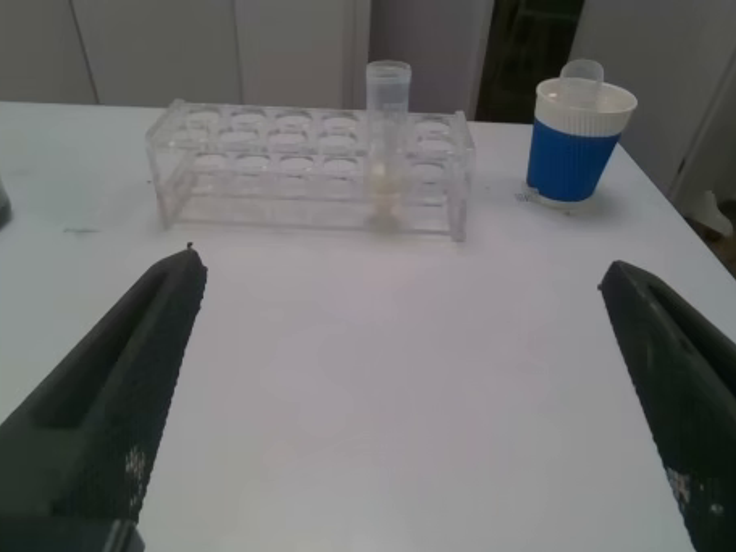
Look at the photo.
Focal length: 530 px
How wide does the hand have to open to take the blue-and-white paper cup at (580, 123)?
Just about 63 mm.
